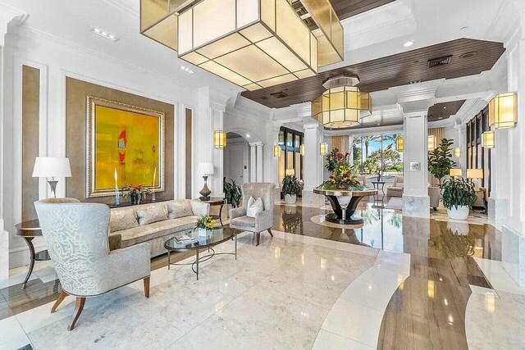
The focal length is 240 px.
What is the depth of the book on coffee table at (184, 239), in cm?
307.4
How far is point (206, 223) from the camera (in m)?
3.328
